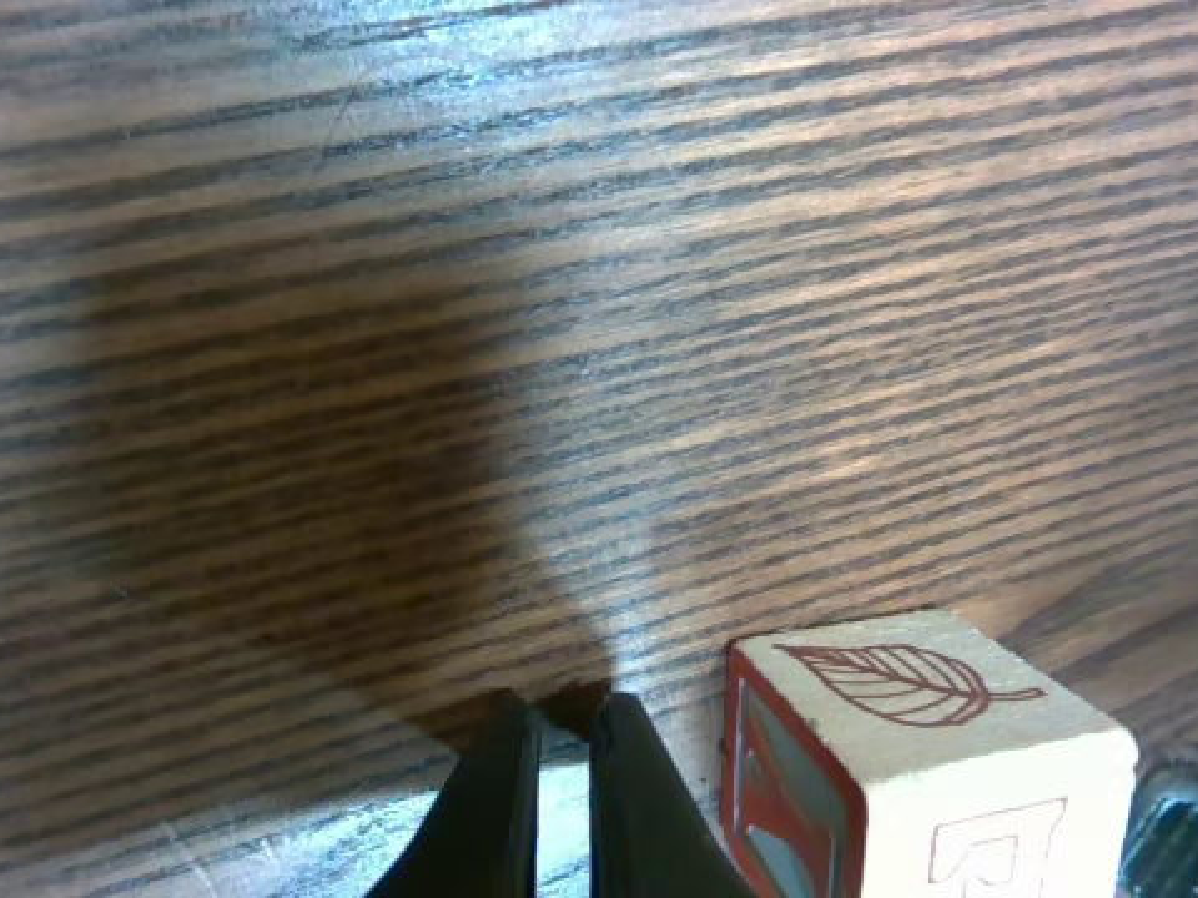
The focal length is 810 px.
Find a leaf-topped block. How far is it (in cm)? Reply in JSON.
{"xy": [929, 782], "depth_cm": 7.5}
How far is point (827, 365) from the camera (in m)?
0.09
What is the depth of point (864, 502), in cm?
9.9
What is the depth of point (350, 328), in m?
0.08
